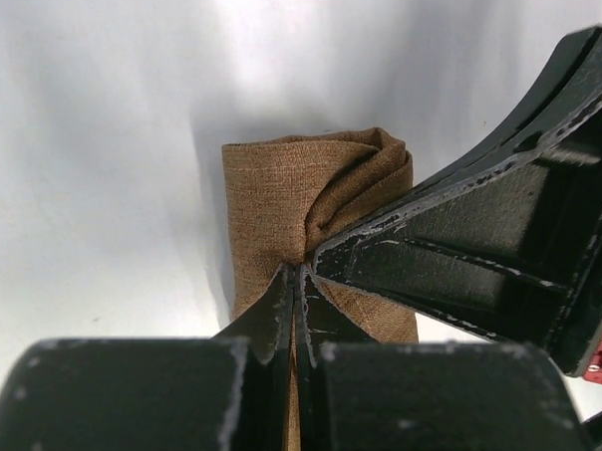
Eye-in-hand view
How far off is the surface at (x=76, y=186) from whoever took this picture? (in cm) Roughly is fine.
Approx. 15 cm.

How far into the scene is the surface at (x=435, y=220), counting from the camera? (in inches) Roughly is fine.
Approx. 5 in.

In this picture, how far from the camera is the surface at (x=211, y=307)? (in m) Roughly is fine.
Approx. 0.18 m.

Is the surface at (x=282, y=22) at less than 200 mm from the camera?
Yes.

